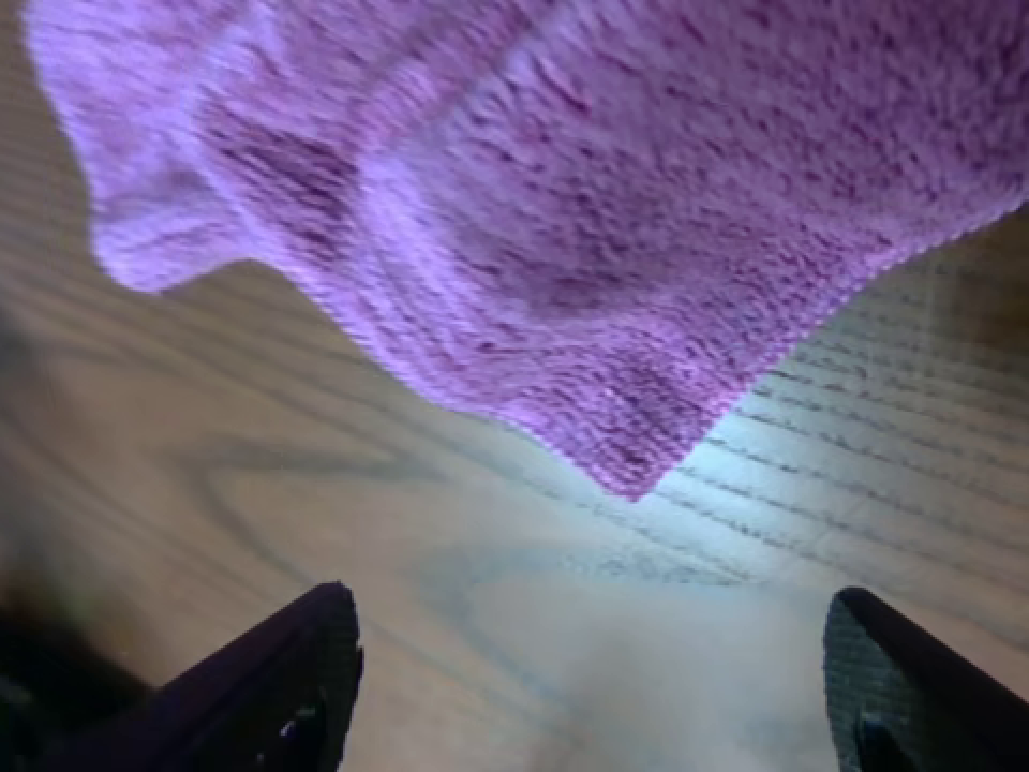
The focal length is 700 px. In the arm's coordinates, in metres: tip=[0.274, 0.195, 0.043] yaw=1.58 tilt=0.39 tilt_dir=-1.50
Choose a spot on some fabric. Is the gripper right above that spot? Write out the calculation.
Fabric: at (631, 408)
Spot straight below the gripper: (685, 454)
Gap right in the picture ≈ -0.011 m
Gap up in the picture ≈ 0.009 m
Picture right, in the arm's axes = (cos(yaw), sin(yaw)) = (cos(1.58), sin(1.58)) = (-0.009, 1.000)
Picture up, in the arm's axes = (-sin(yaw), cos(yaw)) = (-1.000, -0.009)
Move = gap right * picture right + gap up * picture up = -0.011 * (-0.009, 1.000) + 0.009 * (-1.000, -0.009) = (-0.009, -0.011) m
Goal = tip + move = (0.274, 0.195) + (-0.009, -0.011) = (0.265, 0.184) m
Length of the move = sqrt((-0.009)^2 + (-0.011)^2) = 0.014 m
Lined up (within 0.02 m)? 0.014 < 0.02, so yes
